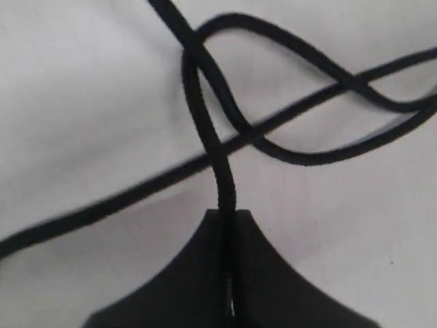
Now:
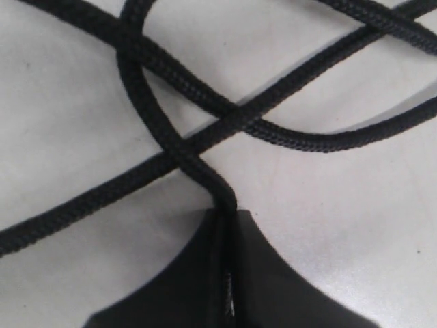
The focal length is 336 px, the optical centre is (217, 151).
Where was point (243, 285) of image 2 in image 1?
on the gripper
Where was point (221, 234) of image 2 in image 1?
on the gripper
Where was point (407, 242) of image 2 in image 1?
[363, 254]
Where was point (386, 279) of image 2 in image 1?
[350, 284]
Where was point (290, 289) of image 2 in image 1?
on the gripper
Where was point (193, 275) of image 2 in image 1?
on the gripper
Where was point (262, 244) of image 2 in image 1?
on the gripper
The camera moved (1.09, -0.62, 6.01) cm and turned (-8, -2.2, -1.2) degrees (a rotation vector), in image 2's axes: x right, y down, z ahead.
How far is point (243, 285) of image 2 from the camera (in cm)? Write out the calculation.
Same point in image 1: it moves with the camera, so can't triangulate
Estimated depth ≈ 7.3 cm
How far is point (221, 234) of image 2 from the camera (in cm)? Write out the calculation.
Same point in image 1: it moves with the camera, so can't triangulate
Estimated depth ≈ 9.8 cm
